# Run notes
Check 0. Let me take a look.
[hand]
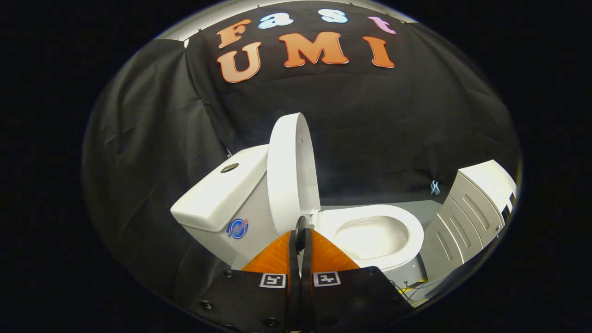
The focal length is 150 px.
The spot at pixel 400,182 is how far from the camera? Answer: Around 1039 mm.
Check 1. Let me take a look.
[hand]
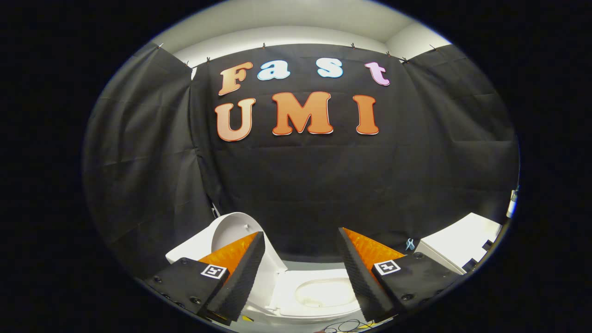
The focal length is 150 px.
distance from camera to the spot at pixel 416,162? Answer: Around 910 mm.
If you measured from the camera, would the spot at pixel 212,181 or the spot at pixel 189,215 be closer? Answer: Should be the spot at pixel 189,215.
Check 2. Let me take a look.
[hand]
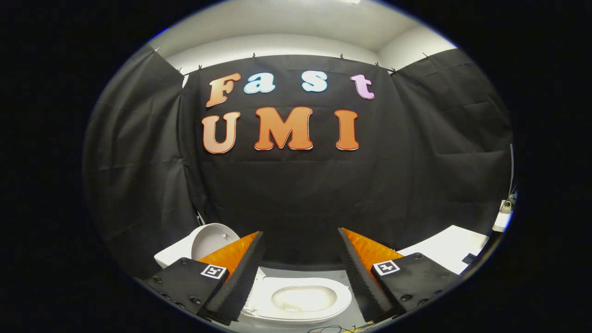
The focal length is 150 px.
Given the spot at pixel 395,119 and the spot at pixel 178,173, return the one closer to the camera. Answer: The spot at pixel 178,173 is nearer.
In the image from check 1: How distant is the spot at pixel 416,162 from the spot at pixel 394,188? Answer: It comes to 309 mm.
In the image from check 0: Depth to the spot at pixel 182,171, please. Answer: Looks like 729 mm.
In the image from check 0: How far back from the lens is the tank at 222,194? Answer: Estimated at 242 mm.
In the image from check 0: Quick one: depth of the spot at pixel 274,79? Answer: 756 mm or so.
